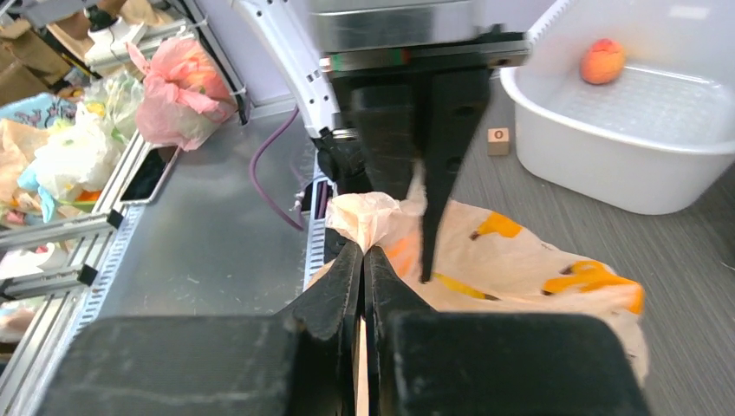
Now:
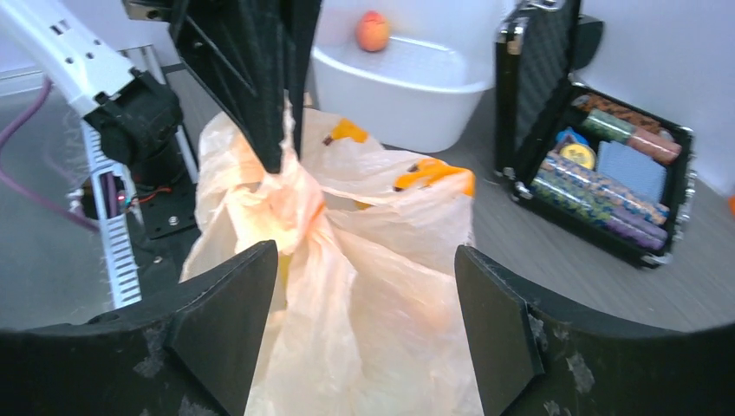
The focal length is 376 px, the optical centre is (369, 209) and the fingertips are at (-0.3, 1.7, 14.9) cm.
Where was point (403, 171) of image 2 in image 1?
[554, 272]
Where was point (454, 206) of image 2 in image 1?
[616, 321]
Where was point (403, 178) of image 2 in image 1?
[553, 282]
